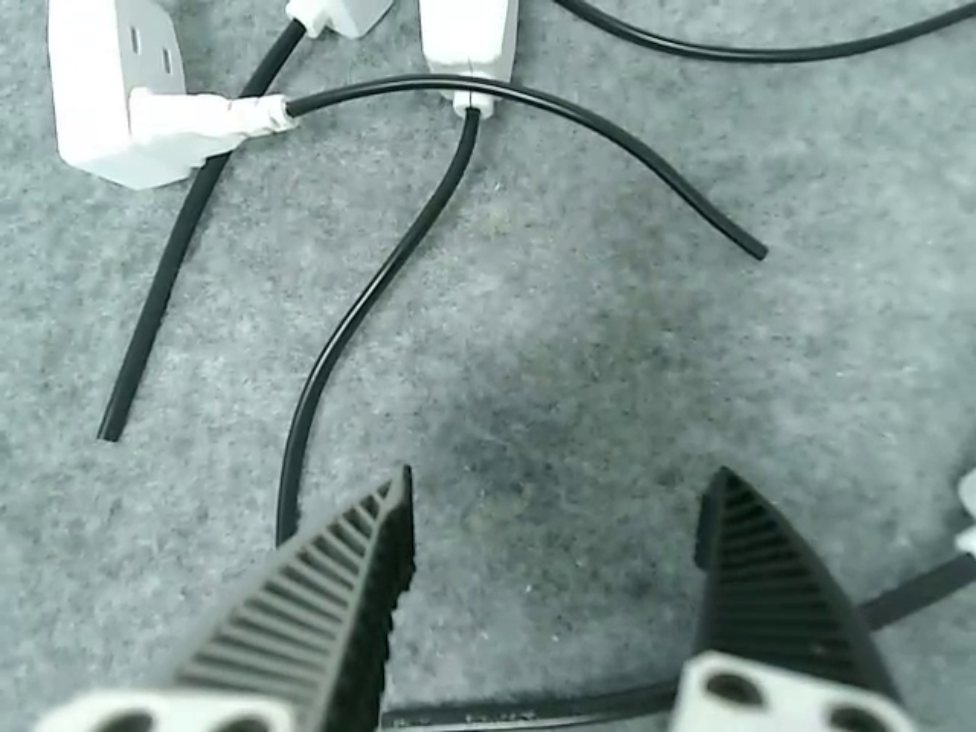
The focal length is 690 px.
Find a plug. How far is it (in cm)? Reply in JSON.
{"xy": [468, 37], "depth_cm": 15.6}
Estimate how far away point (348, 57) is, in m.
0.203
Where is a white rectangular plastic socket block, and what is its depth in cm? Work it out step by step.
Pixel: (113, 46)
Endpoints: (54, 97), (185, 87)
Size in pixels = sqrt((185 - 54)**2 + (97 - 87)**2) = 131 px
Actual size ~ 3.3 cm
Depth = focal length * actual size / size in pixels = 690 * 3.3 / 131 = 17.4 cm
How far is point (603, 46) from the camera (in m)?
0.190
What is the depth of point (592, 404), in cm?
16.6
